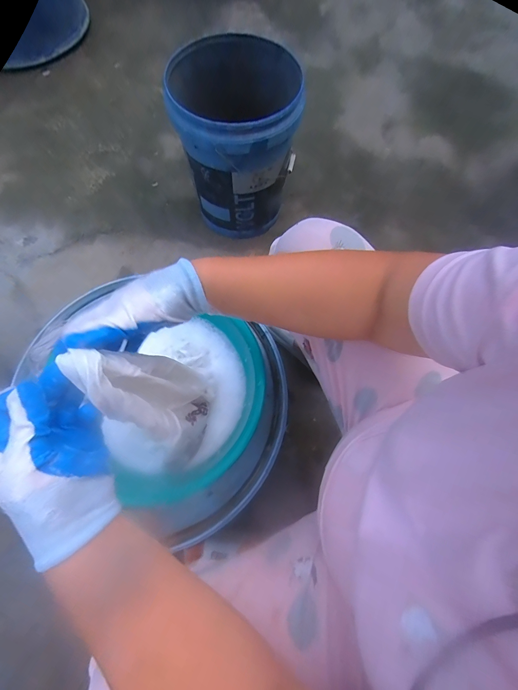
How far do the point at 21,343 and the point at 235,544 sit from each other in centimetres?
80.3

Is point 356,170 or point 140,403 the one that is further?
point 356,170

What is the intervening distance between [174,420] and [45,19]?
169.2cm

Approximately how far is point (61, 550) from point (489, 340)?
35.2 cm

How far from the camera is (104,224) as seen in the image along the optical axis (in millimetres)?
1009

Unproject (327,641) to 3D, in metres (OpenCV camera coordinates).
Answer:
(0.073, 0.313, 0.315)

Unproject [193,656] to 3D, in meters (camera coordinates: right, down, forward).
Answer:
(-0.051, 0.240, 0.230)

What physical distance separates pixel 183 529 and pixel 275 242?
1.708 ft

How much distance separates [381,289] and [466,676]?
0.281 m

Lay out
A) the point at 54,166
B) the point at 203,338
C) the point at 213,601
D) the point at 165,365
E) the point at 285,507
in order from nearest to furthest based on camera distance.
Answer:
the point at 213,601 < the point at 165,365 < the point at 203,338 < the point at 285,507 < the point at 54,166

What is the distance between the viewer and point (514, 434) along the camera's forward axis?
0.191 meters

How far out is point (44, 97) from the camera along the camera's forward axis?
3.869 feet

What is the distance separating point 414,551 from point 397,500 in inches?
1.63

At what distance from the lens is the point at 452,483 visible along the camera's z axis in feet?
0.758

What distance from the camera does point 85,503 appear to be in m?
0.246

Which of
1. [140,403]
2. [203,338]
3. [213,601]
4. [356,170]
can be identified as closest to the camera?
[213,601]

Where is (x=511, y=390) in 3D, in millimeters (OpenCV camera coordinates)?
(163, 30, 193)

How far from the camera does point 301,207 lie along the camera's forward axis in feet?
3.282

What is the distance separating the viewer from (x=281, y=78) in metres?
0.683

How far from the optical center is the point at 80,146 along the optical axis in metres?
1.095

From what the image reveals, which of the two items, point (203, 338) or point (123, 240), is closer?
point (203, 338)

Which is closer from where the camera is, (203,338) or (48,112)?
(203,338)

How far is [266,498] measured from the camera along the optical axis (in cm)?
70.9
